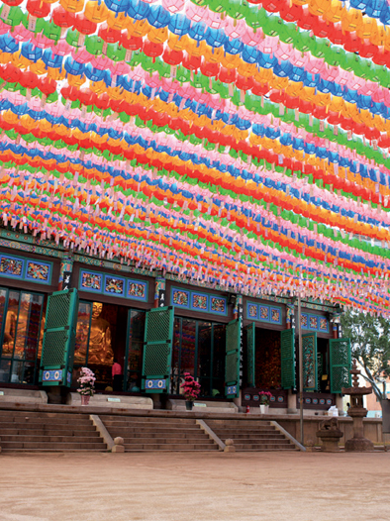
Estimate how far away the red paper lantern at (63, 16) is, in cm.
439.1
